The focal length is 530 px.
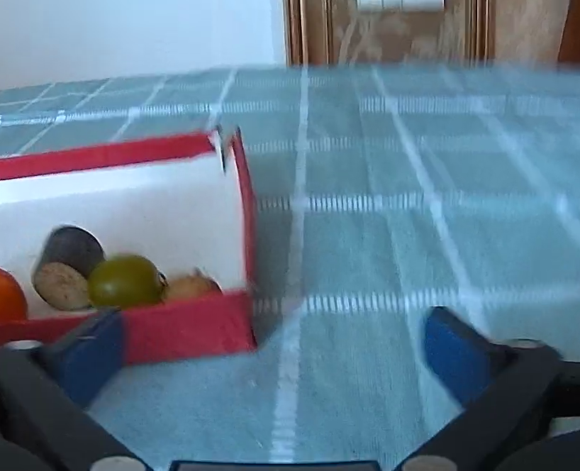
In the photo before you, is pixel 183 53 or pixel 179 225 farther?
pixel 183 53

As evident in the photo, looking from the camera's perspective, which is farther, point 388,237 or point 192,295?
point 388,237

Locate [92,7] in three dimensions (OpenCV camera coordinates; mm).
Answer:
(-342, -389, 811)

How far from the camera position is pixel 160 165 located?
14.26 inches

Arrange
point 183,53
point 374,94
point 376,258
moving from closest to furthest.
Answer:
point 376,258, point 374,94, point 183,53

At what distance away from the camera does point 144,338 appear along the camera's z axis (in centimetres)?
21.0

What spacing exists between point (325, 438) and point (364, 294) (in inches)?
3.52

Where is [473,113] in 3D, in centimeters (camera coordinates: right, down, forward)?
(17.9, -11.6, 48.5)

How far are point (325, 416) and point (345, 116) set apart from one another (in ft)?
1.143

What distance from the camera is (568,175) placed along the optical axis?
361 millimetres

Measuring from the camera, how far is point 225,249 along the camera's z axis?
0.966ft

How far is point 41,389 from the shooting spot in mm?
74

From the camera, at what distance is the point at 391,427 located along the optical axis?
18.6 cm

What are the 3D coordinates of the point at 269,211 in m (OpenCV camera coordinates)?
(-0.013, -0.015, 0.335)

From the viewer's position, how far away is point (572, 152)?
15.72 inches

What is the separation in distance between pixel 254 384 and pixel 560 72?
632 mm

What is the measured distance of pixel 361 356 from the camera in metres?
0.220

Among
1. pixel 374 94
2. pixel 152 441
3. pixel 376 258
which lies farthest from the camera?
pixel 374 94

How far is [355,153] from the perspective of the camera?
1.343 ft

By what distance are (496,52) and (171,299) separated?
100.1cm

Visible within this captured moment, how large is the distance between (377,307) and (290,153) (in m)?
0.200

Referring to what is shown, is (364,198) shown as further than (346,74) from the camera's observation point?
No

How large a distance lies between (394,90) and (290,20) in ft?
1.140
